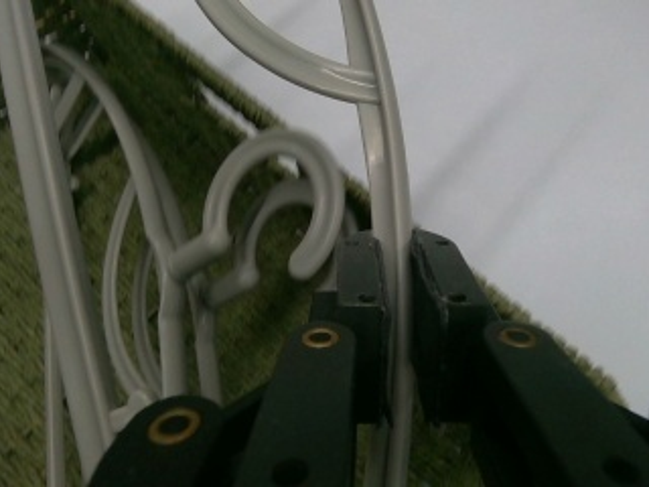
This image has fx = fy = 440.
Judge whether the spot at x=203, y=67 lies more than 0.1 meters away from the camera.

Yes.

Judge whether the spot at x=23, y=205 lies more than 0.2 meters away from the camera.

Yes.

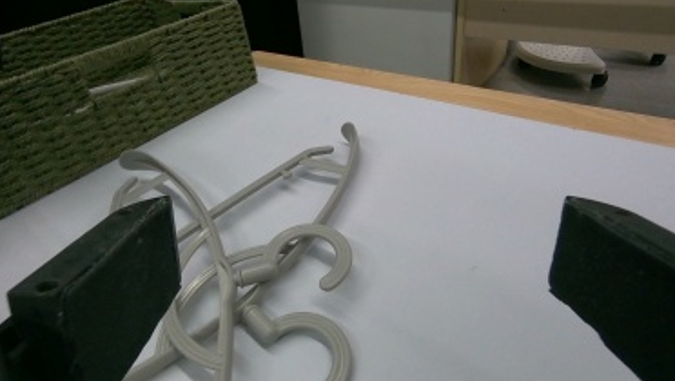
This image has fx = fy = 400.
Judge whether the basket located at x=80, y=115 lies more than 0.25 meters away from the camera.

Yes.

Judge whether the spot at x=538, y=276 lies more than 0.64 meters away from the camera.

No.

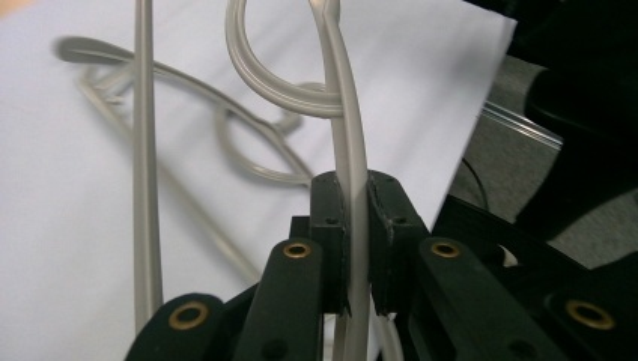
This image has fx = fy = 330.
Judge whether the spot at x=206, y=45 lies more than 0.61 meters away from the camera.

No.

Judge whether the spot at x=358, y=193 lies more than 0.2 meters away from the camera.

No.

